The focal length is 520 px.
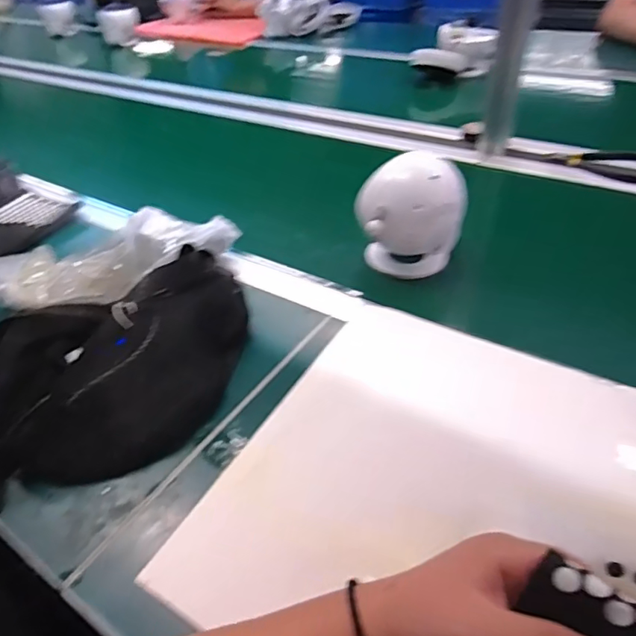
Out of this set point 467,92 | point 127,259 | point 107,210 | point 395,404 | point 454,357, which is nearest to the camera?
point 395,404

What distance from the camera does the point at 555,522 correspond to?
36.5 centimetres

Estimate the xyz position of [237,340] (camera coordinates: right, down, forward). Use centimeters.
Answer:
(-8.2, 2.3, 52.9)

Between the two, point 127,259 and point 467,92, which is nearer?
point 127,259

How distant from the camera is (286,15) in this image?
163.2 cm

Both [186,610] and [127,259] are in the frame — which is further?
[127,259]

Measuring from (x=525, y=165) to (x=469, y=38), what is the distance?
49.9 cm

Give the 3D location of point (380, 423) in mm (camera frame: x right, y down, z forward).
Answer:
(55, 93, 466)

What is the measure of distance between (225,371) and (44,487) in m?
0.181

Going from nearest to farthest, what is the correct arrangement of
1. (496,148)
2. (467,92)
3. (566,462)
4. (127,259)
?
(566,462), (127,259), (496,148), (467,92)

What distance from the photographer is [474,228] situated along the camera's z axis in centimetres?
100.9

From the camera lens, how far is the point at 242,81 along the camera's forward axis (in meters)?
2.314

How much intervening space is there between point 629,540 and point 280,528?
0.232 metres

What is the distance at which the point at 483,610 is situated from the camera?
251 millimetres

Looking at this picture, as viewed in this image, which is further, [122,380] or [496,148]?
[496,148]

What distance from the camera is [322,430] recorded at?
0.457 metres

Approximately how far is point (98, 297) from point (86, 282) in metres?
0.042

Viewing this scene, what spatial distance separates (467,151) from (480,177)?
11.0cm

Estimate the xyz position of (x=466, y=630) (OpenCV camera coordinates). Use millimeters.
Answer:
(70, 147, 251)

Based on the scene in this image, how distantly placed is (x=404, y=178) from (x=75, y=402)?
15.50 inches

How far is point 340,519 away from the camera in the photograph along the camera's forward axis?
395mm

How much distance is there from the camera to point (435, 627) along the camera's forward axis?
258 millimetres

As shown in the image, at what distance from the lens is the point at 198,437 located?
0.449 metres
